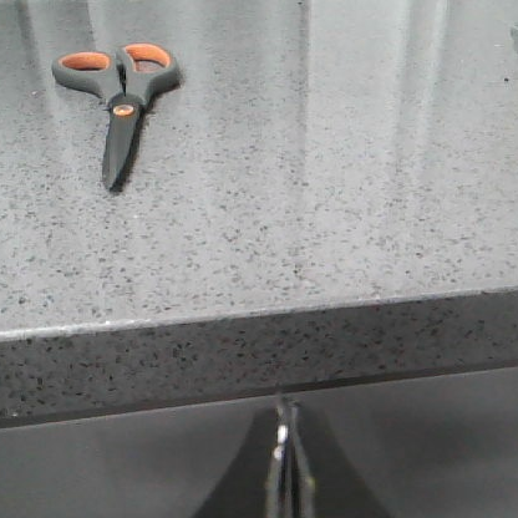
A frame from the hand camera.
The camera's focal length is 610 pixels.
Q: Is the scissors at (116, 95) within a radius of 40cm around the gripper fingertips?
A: Yes.
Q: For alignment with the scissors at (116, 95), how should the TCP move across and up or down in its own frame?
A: Left: 9.8cm, then up: 4.9cm.
